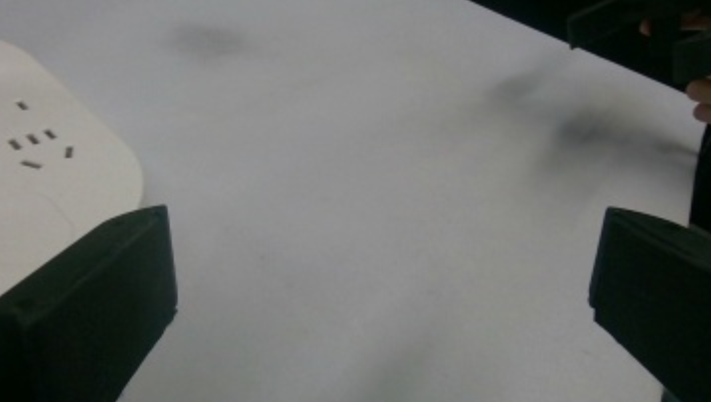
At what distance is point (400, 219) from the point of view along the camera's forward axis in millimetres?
237

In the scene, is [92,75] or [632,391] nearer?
[632,391]

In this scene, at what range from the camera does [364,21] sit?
42.6cm

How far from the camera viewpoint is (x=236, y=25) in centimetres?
35.6

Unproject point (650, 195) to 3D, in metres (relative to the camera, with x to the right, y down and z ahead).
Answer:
(0.214, -0.005, 0.320)

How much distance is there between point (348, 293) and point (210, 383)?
68mm

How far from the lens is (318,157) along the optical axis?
0.258 metres

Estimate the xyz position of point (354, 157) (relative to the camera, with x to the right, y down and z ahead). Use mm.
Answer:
(-1, -27, 267)

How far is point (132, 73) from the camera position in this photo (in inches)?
10.70

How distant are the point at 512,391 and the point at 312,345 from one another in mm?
84

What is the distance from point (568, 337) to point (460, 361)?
0.061 meters

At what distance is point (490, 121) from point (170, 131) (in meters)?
0.234

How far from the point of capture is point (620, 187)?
1.041 ft

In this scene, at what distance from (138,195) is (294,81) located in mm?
179

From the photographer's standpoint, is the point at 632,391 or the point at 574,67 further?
the point at 574,67

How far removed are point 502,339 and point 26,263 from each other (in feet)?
0.608

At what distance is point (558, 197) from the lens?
0.289 m

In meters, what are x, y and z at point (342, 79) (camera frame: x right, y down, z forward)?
(-0.010, -0.094, 0.333)

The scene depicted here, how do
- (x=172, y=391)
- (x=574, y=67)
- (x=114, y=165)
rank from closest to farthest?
(x=172, y=391) < (x=114, y=165) < (x=574, y=67)

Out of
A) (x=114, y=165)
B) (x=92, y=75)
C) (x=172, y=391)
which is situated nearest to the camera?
(x=172, y=391)

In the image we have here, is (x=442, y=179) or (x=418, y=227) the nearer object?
(x=418, y=227)

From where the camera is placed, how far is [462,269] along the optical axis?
0.222 m

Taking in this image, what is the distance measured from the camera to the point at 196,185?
218 mm
